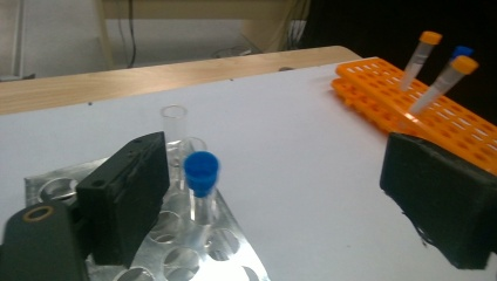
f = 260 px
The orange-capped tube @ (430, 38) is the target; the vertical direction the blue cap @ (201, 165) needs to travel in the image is up.
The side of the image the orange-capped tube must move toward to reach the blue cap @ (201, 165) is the left.
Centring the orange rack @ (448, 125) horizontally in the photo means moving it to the left.
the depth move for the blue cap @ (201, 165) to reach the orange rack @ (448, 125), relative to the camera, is farther
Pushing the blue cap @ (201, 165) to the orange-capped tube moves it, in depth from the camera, farther
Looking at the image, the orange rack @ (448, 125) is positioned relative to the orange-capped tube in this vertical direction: down.
